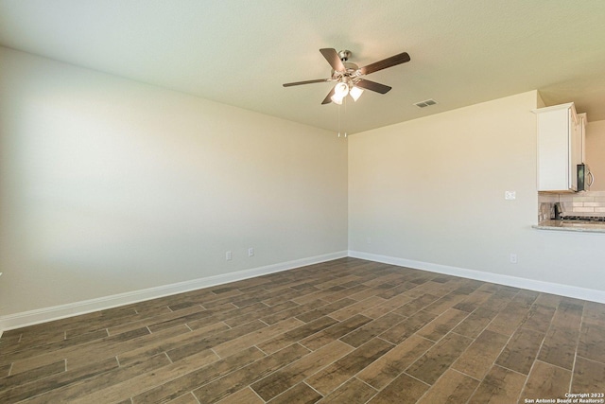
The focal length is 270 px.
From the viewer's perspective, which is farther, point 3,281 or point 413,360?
point 3,281

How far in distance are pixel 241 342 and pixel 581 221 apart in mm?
5084

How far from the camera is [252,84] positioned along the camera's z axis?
134 inches

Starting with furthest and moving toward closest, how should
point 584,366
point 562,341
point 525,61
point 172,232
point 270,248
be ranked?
point 270,248
point 172,232
point 525,61
point 562,341
point 584,366

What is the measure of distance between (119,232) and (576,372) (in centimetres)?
435

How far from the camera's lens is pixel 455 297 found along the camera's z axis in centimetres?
340

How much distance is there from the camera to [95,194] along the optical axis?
3.07m

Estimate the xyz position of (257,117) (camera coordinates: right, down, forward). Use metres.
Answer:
(-0.73, -1.37, 4.46)

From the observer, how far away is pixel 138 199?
3344 mm

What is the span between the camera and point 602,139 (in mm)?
4848

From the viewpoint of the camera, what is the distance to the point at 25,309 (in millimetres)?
2697

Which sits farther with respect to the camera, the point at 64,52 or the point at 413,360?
the point at 64,52

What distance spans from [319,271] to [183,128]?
305 centimetres

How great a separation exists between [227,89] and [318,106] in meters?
1.37

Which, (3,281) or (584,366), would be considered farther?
(3,281)

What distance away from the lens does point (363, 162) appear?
225 inches

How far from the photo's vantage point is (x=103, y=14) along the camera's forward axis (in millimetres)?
2158

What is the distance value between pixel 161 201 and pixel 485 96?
4.61 metres

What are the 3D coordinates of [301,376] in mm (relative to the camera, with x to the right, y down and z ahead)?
(-10, 1200, 1890)

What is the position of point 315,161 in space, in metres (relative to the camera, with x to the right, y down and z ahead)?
(0.25, -0.79, 5.33)

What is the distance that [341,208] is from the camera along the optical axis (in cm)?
584

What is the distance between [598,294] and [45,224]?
20.3 ft

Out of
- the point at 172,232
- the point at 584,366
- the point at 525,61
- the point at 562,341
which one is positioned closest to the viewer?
the point at 584,366
